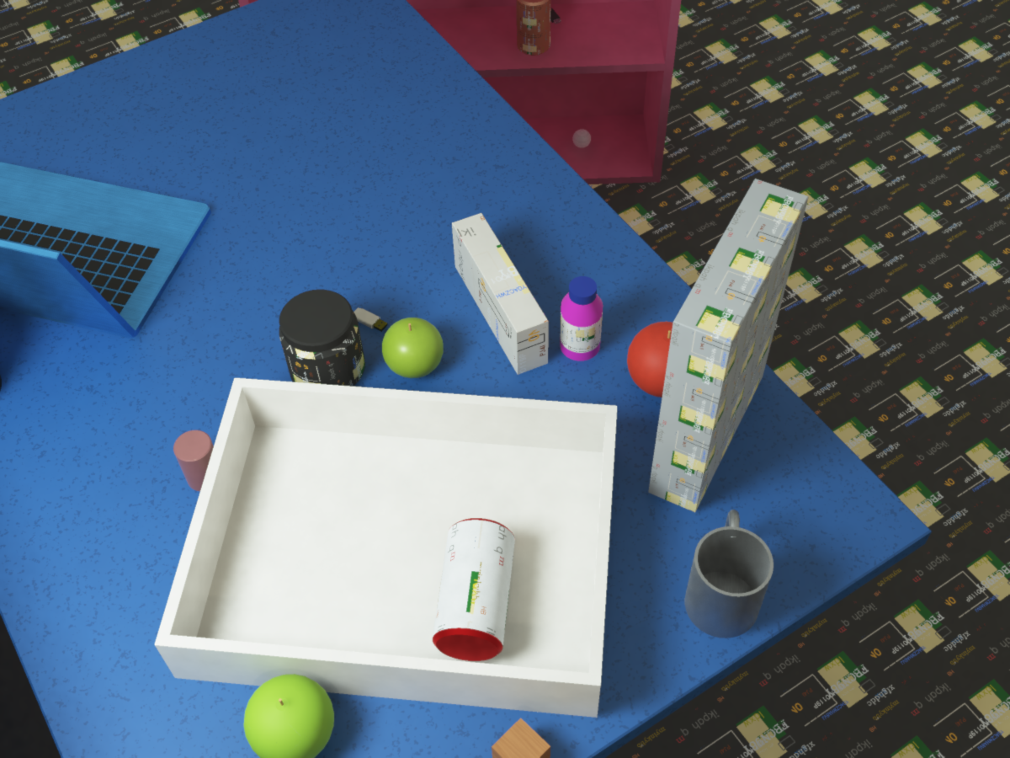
Q1. how about the mug near (x=730, y=572), is it farther than 50 cm from the camera
(yes/no)
A1. Yes

Q2. What is the true 3D distance from the box near (x=501, y=294) to the plug near (x=369, y=319)?
A2. 17 cm

Q3. How far does the camera sit from the box near (x=501, y=294)?
A3. 130 cm

Q4. Give the depth of the plug near (x=369, y=319) relative to the camera.
A4. 137 cm

